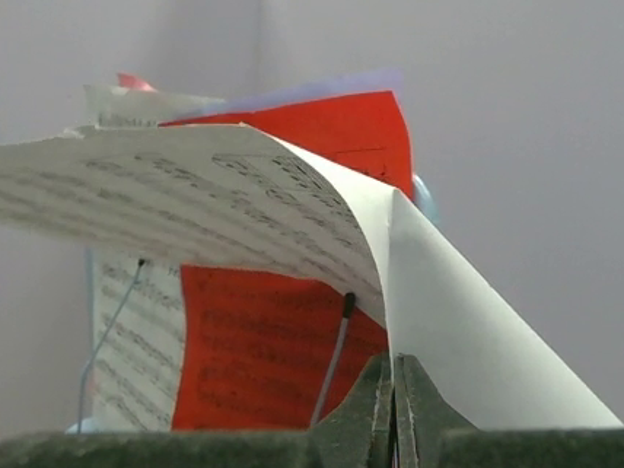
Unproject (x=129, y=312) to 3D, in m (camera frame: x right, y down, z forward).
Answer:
(-0.144, 0.063, 0.536)

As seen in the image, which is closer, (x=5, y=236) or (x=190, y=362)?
(x=190, y=362)

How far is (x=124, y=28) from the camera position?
0.907 metres

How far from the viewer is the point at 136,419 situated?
524 mm

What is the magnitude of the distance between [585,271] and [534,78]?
0.217 meters

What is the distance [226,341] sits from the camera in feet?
1.416

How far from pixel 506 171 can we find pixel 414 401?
638mm

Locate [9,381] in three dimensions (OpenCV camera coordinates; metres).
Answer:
(-0.403, 0.198, 0.923)

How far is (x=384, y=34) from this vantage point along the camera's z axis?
813 millimetres

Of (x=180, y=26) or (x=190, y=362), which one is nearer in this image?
(x=190, y=362)

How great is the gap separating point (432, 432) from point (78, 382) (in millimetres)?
985

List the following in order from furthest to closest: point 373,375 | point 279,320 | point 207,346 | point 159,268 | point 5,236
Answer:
point 5,236 → point 159,268 → point 207,346 → point 279,320 → point 373,375

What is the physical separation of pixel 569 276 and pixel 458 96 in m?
0.248

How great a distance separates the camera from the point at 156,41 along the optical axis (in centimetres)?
93.8

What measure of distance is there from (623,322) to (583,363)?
0.220ft

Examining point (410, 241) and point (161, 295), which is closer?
point (410, 241)

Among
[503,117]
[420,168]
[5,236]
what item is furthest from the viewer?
[5,236]

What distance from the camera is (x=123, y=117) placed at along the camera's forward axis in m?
0.514

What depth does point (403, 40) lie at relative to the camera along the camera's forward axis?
79.1cm

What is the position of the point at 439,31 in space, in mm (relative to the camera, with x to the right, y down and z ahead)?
(155, -247, 748)

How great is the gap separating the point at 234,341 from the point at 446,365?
284mm

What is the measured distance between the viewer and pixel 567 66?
62.8 cm

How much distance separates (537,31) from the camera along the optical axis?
649mm
